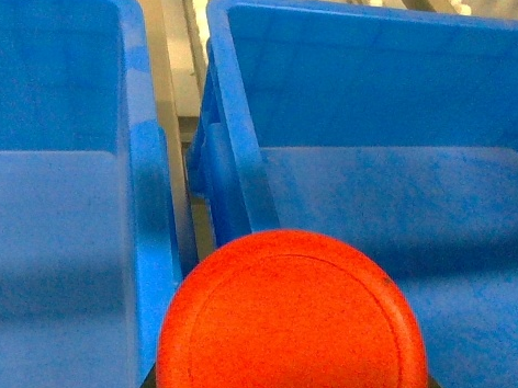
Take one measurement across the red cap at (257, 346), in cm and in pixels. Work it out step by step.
Physical size ≈ 3.8 cm
Opposite edges: (158, 346), (424, 346)
Apparent size = 424 − 158 = 266 px
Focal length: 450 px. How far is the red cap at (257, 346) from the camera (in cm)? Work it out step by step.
Depth = focal length × physical size / apparent size = 450 × 3.8 / 266 = 6.4 cm
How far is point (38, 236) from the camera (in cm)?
35.5
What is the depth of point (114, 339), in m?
0.323
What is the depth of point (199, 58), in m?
0.554
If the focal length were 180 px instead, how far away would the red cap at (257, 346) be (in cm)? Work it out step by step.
Depth = focal length × physical size / apparent size = 180 × 3.8 / 266 = 2.6 cm
